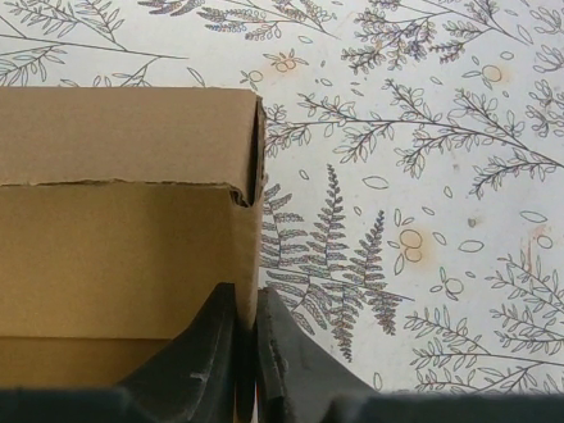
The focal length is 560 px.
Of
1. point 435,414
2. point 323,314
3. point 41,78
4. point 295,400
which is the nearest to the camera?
point 435,414

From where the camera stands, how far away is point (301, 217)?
0.219 m

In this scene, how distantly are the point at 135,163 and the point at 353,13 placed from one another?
18.9 centimetres

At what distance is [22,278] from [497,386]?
0.552 ft

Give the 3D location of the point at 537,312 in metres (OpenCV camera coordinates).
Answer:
(0.098, 0.039, 0.218)

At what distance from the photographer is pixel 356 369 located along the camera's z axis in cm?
19.9

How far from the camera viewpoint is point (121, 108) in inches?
4.83

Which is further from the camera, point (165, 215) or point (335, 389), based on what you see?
point (165, 215)

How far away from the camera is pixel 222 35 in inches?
9.71

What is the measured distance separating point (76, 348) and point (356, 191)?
122 mm

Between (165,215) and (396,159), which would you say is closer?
(165,215)

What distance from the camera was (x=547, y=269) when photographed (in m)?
0.226

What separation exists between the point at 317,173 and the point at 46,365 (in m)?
0.124

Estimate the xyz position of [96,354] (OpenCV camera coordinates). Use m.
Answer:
(-0.058, 0.045, 0.169)

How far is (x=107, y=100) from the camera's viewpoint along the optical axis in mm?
126

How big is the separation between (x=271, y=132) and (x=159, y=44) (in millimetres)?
64

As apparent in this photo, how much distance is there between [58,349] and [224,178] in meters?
0.103

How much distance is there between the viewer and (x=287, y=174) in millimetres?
225

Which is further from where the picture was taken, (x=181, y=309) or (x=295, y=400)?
(x=181, y=309)

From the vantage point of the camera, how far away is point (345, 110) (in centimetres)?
24.1

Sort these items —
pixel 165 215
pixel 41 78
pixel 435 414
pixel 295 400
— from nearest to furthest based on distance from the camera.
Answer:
pixel 435 414
pixel 295 400
pixel 165 215
pixel 41 78

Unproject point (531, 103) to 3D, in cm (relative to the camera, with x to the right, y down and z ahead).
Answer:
(11.1, -4.8, 25.6)

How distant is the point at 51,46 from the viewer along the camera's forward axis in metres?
0.232
